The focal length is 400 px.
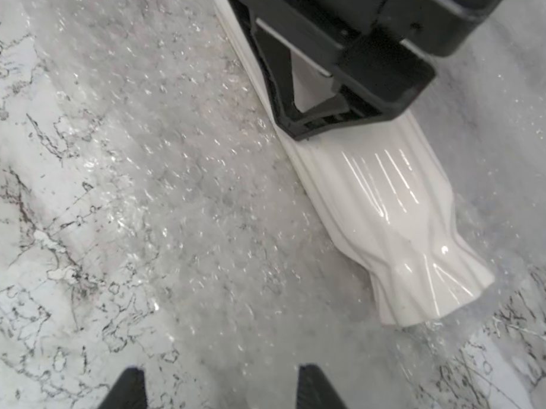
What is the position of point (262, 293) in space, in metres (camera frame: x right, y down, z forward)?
(-0.007, 0.040, 0.203)

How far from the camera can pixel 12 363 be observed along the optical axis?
152 mm

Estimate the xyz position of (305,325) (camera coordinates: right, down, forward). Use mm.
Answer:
(14, 55, 207)

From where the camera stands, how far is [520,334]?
0.849 ft

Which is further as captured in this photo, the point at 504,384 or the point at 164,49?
the point at 504,384

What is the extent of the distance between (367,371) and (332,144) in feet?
0.359

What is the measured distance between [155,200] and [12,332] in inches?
3.11

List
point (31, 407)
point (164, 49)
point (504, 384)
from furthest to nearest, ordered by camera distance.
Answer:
point (504, 384) → point (164, 49) → point (31, 407)

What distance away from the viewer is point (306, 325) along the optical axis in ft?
0.683

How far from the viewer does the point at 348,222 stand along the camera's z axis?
0.604 ft

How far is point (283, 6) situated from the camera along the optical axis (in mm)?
110

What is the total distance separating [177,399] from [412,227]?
0.122 metres

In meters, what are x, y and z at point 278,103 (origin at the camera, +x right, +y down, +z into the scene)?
(0.001, -0.042, 0.174)

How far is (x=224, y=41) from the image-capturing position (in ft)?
0.778

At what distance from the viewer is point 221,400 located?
182 millimetres

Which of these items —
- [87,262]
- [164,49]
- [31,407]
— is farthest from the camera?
[164,49]

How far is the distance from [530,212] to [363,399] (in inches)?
6.95

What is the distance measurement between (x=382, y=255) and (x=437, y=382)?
0.089 metres

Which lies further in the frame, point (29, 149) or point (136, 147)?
point (136, 147)

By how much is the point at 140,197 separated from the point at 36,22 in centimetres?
10.6

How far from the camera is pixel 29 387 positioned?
15.3 centimetres

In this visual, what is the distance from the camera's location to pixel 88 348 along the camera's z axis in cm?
16.5

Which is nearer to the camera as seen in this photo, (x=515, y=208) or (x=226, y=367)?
(x=226, y=367)
